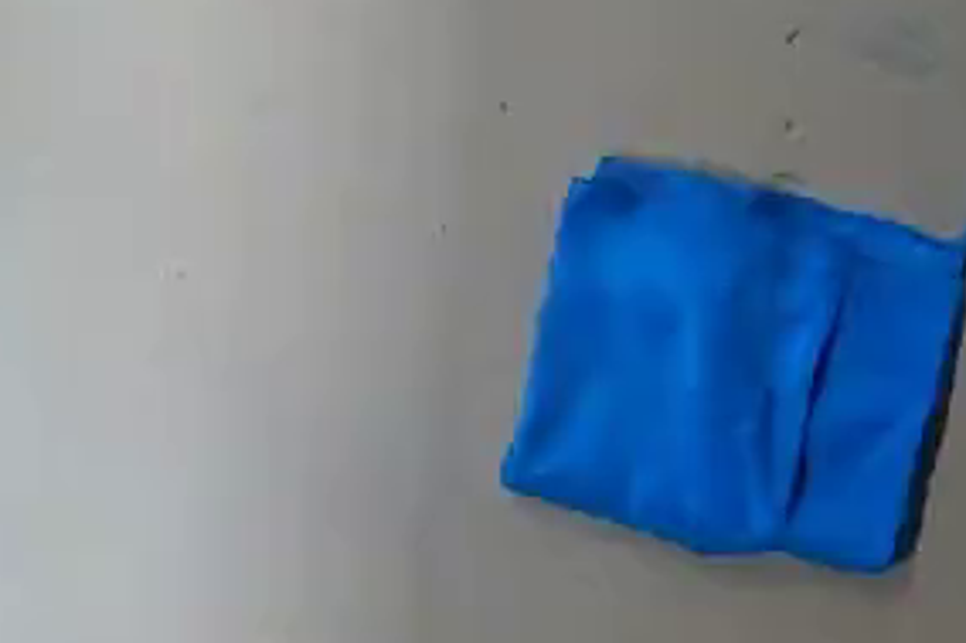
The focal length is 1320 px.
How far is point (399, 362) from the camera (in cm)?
56.2
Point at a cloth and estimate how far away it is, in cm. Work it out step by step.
Location: (746, 341)
Edge pixels: (550, 276), (951, 370)
Size in pixels = sqrt((951 - 550)^2 + (370 - 276)^2) = 412 px
Physical size ≈ 17.0 cm
Distance from the camera = focal length * physical size / size in pixels = 1320 * 17.0 / 412 = 54.5 cm
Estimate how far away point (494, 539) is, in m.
0.57
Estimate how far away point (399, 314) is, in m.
0.56
